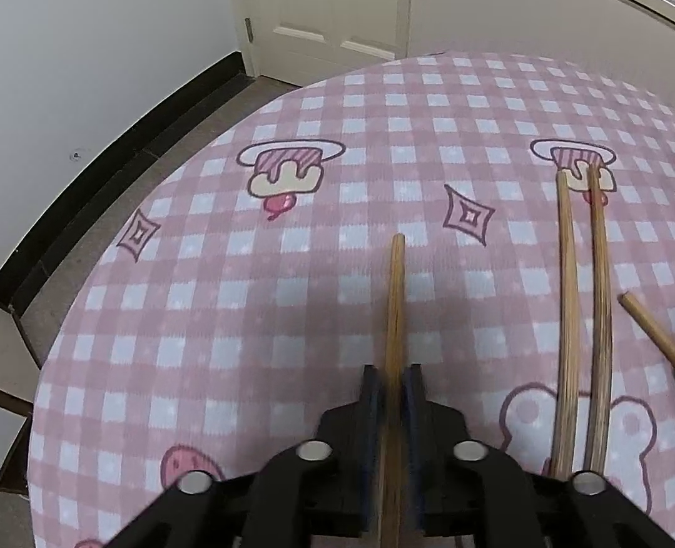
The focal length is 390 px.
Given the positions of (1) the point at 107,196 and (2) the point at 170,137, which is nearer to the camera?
(1) the point at 107,196

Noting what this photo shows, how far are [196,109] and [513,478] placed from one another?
159.5 cm

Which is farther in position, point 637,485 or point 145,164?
point 145,164

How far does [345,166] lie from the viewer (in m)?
0.177

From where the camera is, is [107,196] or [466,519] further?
[107,196]

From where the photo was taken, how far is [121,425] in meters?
0.123

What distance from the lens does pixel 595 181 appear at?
158 millimetres

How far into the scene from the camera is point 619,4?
23.7 cm

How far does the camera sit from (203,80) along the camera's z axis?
4.415 ft

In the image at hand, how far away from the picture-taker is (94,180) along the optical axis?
1.176 metres

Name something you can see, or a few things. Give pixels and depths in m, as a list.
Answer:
- round table [200,269]: 0.155 m
- bamboo chopstick [396,294]: 0.140 m

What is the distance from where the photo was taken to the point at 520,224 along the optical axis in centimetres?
15.2

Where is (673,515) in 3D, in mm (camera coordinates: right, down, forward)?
(122, 92, 81)

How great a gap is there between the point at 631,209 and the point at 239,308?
0.189 meters

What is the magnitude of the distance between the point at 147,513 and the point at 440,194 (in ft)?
0.515

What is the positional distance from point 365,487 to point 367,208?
4.59 inches

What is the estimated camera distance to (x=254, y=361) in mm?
133

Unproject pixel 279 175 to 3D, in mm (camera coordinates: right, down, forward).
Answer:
(-28, -46, 178)
